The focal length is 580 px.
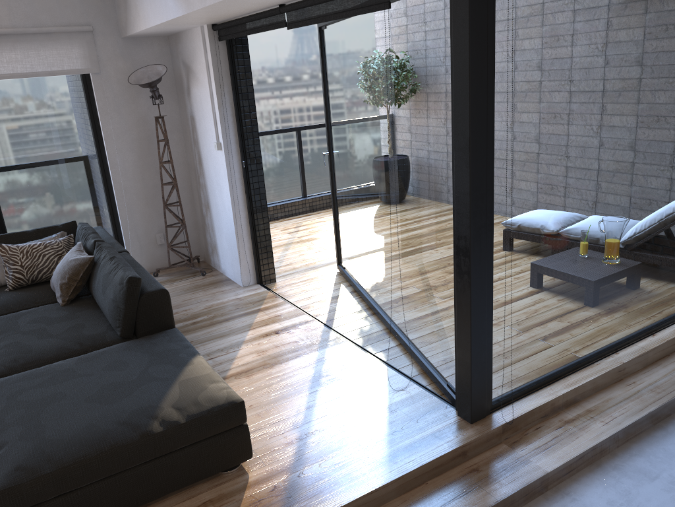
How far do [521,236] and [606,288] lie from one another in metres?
0.82

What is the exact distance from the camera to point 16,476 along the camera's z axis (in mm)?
2163

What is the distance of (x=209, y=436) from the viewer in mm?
2508

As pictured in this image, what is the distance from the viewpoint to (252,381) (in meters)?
3.39

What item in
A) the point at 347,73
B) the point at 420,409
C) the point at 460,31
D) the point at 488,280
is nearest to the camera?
the point at 460,31

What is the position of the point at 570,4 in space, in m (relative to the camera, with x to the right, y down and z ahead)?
(1.03, -1.14, 2.58)

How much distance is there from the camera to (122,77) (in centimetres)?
496

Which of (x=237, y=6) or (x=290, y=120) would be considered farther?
(x=290, y=120)

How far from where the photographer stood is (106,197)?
5.18 m

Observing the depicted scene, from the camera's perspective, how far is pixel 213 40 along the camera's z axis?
4306 millimetres

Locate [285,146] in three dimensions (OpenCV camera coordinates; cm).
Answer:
(-63, -141, 712)

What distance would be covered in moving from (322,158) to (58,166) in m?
3.33

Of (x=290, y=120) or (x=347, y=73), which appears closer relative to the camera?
(x=347, y=73)

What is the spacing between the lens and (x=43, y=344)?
126 inches

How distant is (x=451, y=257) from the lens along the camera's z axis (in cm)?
281

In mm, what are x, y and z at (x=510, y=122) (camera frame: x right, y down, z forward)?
(757, -612, 2557)

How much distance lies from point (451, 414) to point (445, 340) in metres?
0.38

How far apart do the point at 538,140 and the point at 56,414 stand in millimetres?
2448

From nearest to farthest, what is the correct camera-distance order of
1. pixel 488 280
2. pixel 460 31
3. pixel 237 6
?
pixel 460 31, pixel 488 280, pixel 237 6

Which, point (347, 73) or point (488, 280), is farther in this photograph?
point (347, 73)

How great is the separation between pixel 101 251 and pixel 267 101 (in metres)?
39.3

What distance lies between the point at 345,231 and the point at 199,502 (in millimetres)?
2721

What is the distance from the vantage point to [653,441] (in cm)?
292
